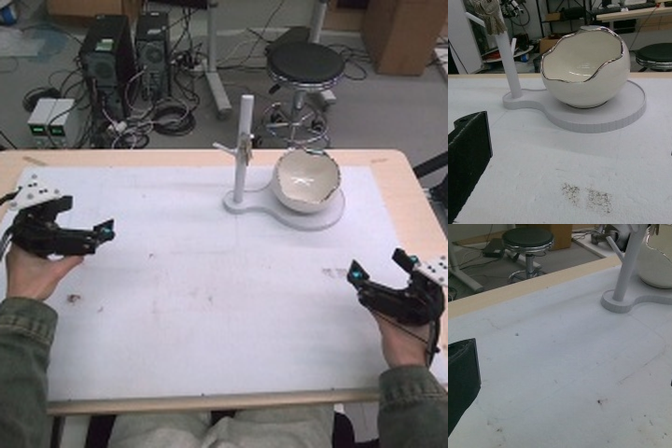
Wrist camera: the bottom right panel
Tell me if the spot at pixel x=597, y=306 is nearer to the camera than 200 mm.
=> no
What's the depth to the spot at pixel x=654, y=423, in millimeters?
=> 226
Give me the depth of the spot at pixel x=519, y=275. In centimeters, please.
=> 155.9
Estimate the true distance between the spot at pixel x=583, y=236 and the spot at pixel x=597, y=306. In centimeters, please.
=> 249.8
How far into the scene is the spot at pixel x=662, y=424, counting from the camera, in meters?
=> 0.225
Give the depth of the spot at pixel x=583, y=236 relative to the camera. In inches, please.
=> 100.8
